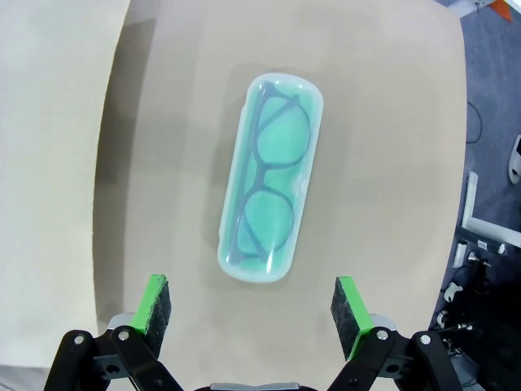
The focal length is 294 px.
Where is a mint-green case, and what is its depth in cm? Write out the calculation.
Location: (269, 180)
Endpoints: (248, 281), (289, 75)
Size in pixels = sqrt((289 - 248)**2 + (281 - 75)**2) = 210 px
True size ~ 16.8 cm
Distance from the camera = focal length * true size / size in pixels = 294 * 16.8 / 210 = 23.5 cm
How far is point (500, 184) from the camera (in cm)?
125.9
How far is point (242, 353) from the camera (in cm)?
27.6
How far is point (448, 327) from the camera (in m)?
1.312
